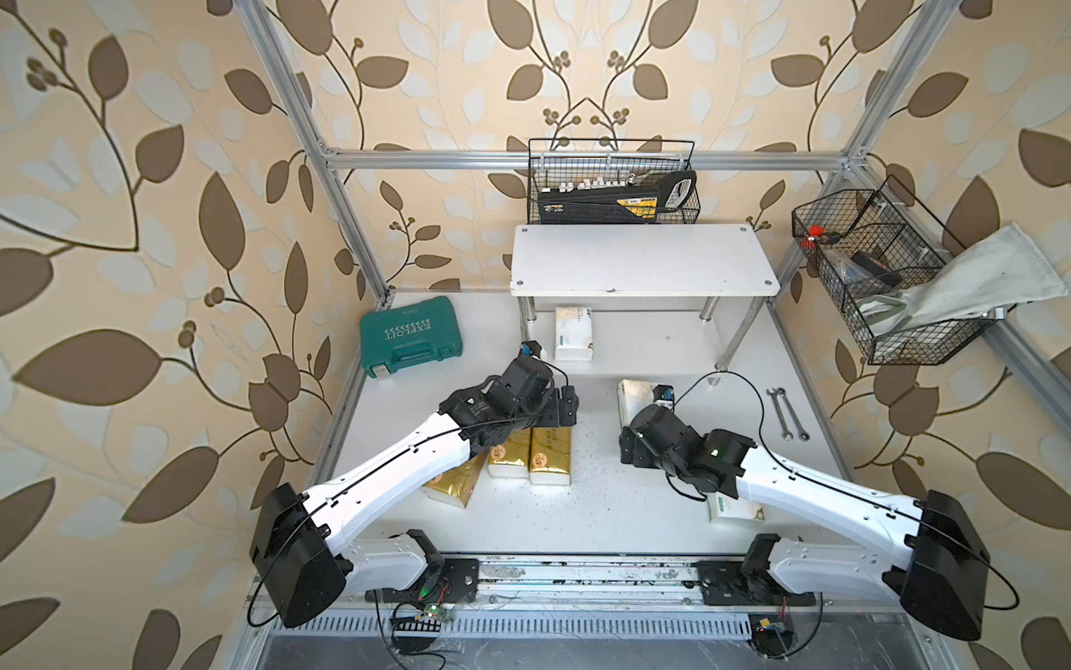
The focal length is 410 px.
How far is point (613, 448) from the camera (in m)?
0.924
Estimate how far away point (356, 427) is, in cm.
98.1
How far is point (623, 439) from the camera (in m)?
0.753
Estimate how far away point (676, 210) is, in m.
0.944
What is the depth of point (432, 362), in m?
1.057
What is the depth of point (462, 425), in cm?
51.9
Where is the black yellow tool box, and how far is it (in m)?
(633, 199), 0.824 m
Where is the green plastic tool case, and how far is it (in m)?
(425, 331), 1.069 m
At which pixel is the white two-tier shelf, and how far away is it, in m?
(646, 258), 0.805 m
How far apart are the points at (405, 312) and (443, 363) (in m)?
0.183
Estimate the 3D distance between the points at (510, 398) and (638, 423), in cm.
20.9
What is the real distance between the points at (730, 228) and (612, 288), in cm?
32.3
